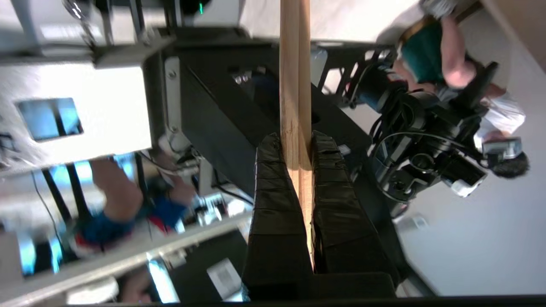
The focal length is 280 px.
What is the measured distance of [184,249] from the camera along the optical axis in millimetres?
969

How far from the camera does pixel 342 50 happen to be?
1.644 feet

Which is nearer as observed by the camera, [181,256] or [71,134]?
[71,134]

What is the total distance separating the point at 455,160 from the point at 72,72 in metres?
0.56

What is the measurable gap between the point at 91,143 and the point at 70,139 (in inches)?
0.96

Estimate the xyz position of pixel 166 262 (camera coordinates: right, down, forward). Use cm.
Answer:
(-36.1, 36.0, 94.1)

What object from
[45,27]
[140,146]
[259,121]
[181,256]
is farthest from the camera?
[181,256]

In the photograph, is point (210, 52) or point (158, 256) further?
point (158, 256)

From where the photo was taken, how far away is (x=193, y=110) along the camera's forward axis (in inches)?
14.44

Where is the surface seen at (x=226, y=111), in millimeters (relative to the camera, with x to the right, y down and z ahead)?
(-50, -48, 295)

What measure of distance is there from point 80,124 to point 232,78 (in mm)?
202

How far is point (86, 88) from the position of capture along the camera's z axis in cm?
32.4

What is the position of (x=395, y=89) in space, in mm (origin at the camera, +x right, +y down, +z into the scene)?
(227, -125, 512)

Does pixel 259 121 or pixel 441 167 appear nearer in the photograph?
pixel 259 121

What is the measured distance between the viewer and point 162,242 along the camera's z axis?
87.6cm

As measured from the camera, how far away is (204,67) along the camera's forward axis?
351 millimetres

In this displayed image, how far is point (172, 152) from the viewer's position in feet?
1.57

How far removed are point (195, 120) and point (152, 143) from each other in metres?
0.11

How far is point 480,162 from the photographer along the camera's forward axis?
430mm

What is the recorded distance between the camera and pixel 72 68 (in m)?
0.30

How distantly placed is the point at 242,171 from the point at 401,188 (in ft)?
1.22

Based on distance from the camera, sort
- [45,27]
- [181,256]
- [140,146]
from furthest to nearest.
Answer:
1. [181,256]
2. [45,27]
3. [140,146]

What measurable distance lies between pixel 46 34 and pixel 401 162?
91.1cm
